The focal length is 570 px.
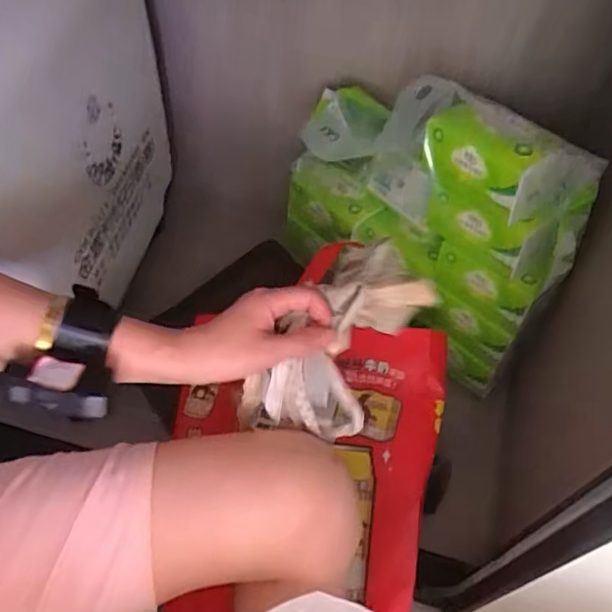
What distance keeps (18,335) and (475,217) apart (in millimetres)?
469

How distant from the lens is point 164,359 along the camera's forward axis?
421 millimetres

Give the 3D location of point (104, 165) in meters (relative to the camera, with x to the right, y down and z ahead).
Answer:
(-0.224, -0.156, 0.665)

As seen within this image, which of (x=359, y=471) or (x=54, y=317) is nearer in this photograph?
(x=54, y=317)

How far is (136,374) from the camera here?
1.418 ft

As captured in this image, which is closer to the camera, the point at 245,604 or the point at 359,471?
the point at 245,604

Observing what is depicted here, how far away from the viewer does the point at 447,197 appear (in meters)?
0.660

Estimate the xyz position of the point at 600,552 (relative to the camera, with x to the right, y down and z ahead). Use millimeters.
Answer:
(251, 210, 461)

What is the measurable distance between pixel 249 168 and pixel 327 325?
57.4 centimetres

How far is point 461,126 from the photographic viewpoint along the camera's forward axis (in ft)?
2.019

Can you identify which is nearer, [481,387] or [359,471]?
[359,471]

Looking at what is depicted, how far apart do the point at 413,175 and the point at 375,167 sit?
0.213 ft

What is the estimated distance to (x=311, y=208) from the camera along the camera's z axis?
2.817 ft

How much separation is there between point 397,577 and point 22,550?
0.378 m

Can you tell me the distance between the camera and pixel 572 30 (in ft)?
2.158

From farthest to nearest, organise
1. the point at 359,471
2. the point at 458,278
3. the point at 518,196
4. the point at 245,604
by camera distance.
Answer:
the point at 458,278 > the point at 359,471 > the point at 518,196 > the point at 245,604

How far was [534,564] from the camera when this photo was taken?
401 millimetres

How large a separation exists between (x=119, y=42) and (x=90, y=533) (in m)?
0.691

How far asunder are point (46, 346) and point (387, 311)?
264 mm

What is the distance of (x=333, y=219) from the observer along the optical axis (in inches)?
33.41

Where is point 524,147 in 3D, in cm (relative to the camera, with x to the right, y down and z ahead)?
(21.6, -15.4, 56.3)

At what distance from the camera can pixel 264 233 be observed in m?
0.976

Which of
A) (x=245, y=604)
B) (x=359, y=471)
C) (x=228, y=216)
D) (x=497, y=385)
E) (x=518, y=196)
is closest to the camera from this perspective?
(x=245, y=604)
